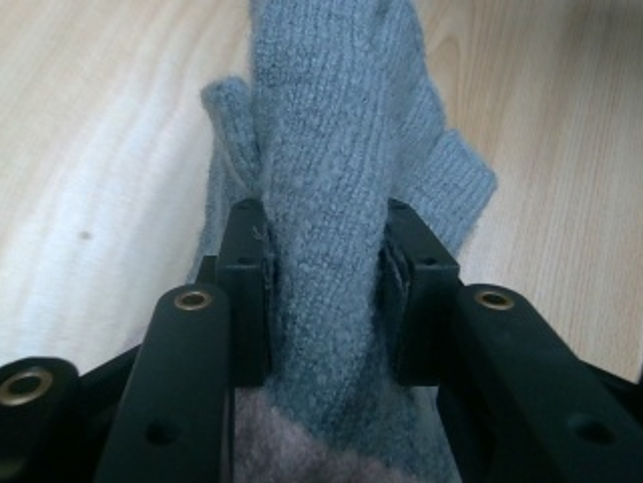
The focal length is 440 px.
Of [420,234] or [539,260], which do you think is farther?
[539,260]

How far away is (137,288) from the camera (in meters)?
0.168

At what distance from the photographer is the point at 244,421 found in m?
0.089

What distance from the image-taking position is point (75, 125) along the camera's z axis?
18.5cm

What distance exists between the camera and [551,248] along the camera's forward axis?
0.201 meters

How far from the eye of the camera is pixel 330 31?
10.5 cm

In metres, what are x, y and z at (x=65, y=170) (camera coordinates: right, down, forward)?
(-0.110, -0.031, 0.178)

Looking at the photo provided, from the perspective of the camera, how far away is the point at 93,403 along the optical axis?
62 millimetres

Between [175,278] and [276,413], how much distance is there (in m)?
0.099

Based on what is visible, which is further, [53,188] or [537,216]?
[537,216]

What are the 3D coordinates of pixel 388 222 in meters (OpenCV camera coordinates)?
(0.015, -0.004, 0.099)

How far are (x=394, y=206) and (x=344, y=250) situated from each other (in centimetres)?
2.3

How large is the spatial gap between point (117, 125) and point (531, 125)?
197mm

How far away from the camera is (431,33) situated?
9.13 inches

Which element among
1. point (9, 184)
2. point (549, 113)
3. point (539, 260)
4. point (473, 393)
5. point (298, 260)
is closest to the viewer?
point (473, 393)

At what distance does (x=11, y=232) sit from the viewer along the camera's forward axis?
0.167 m

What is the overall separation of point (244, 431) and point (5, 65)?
204 millimetres

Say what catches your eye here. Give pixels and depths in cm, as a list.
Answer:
- grey knitted woollen cloth (328, 182): 9.6 cm
